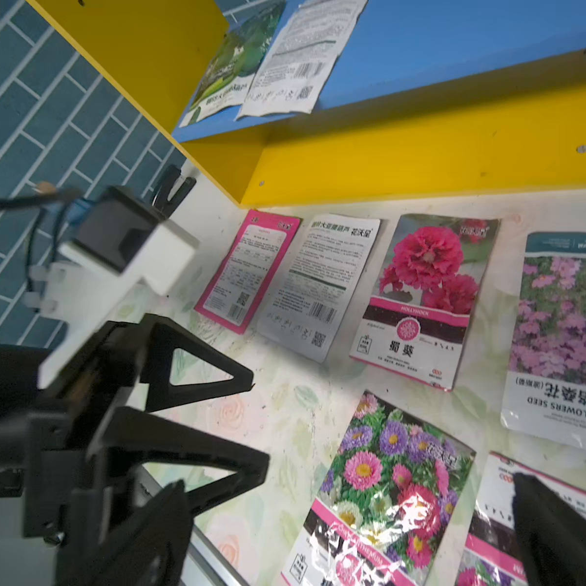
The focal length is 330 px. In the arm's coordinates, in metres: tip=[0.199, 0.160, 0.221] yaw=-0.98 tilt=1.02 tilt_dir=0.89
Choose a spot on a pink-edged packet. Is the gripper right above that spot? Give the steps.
Pink-edged packet: pixel (234, 294)
Spot straight below the gripper: (457, 492)
Error right in the picture ≈ -0.273 m
Error up in the picture ≈ 0.232 m
Picture right, in the arm's axes = (cos(yaw), sin(yaw)) = (cos(-0.98), sin(-0.98)) = (0.557, -0.830)
Picture up, in the arm's axes = (-sin(yaw), cos(yaw)) = (0.830, 0.557)
Move = error right × picture right + error up × picture up = -0.273 × (0.557, -0.830) + 0.232 × (0.830, 0.557) = (0.040, 0.356) m
Target = tip + move = (0.199, 0.160) + (0.040, 0.356) = (0.239, 0.516) m
Length of the move = √(0.040² + 0.356²) = 0.358 m
Lined up (within 0.02 m)? 0.358 ≥ 0.02, so no
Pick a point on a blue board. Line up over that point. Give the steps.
Blue board: pixel (420, 43)
Spot straight below the gripper: (457, 492)
Error right in the picture ≈ 0.040 m (as if seen from straight overhead; perspective puts the point's pixel left of the landing spot)
Error up in the picture ≈ 0.309 m
Picture right, in the arm's axes = (cos(yaw), sin(yaw)) = (cos(-0.98), sin(-0.98)) = (0.557, -0.830)
Picture up, in the arm's axes = (-sin(yaw), cos(yaw)) = (0.830, 0.557)
Move = error right × picture right + error up × picture up = 0.040 × (0.557, -0.830) + 0.309 × (0.830, 0.557) = (0.279, 0.139) m
Target = tip + move = (0.199, 0.160) + (0.279, 0.139) = (0.478, 0.299) m
Length of the move = √(0.279² + 0.139²) = 0.312 m
Lined up before moving (within 0.02 m)? 0.312 ≥ 0.02, so no
